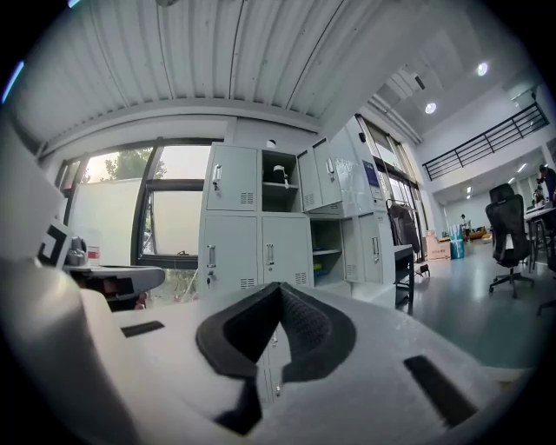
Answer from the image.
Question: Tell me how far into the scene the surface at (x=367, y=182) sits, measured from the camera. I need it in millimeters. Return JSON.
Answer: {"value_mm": 1742}

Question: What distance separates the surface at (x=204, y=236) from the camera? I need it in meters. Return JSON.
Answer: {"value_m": 0.585}

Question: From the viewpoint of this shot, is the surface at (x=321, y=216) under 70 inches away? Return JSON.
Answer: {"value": true}

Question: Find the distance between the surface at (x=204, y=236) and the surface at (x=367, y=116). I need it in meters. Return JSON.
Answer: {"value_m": 5.188}

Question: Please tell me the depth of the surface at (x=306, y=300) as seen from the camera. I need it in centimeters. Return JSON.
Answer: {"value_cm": 7.4}

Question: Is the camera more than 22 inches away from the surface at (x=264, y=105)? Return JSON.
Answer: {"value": true}

